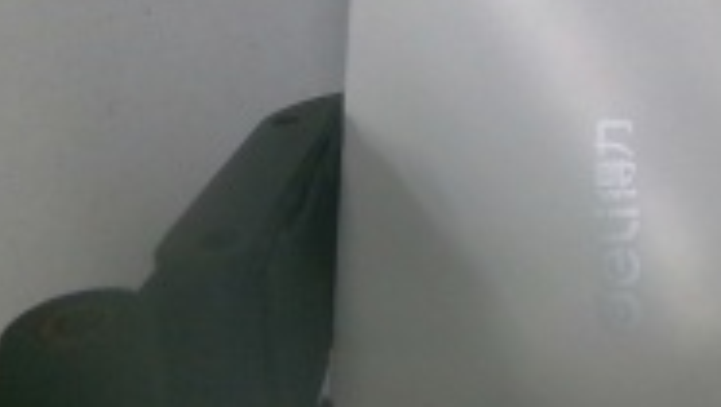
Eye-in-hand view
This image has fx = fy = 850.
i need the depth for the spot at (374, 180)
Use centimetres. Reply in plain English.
8.8 cm from the camera.

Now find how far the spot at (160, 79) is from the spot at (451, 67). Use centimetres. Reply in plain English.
Around 7.2 cm, point to point.

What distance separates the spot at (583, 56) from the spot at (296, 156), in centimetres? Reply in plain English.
Roughly 3.0 cm.

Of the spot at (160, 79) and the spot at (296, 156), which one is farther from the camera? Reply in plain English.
The farther one is the spot at (160, 79).

